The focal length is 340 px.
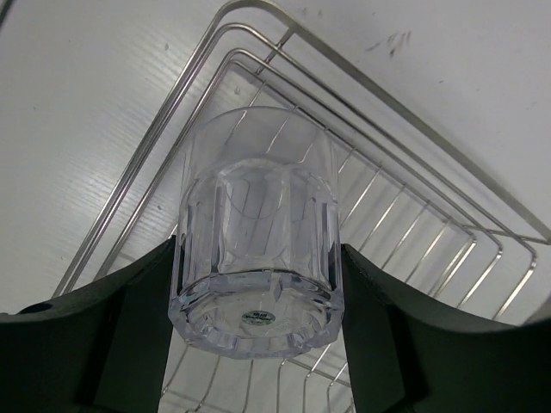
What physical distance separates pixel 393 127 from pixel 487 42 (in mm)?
114

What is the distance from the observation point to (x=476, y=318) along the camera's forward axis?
7.2cm

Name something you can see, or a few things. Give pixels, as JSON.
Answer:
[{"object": "clear tumbler", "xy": [254, 215]}]

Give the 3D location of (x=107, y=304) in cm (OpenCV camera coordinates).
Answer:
(-4.0, 2.3, 8.0)

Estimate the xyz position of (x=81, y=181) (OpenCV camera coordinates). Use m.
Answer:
(-0.153, -0.021, 0.265)

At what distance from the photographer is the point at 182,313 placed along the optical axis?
118mm

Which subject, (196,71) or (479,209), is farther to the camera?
(479,209)

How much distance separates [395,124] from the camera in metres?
0.303

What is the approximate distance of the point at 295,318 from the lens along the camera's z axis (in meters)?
0.127

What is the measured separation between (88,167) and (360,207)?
0.237m

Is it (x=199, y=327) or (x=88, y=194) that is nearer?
(x=199, y=327)

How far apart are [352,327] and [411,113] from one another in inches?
9.74

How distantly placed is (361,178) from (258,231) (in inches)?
8.25

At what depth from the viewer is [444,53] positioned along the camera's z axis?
0.295 metres

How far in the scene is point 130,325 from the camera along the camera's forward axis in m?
0.088

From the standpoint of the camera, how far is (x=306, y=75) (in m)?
0.275

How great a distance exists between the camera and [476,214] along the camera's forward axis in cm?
34.8

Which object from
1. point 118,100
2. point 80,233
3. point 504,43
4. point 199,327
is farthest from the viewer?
point 504,43
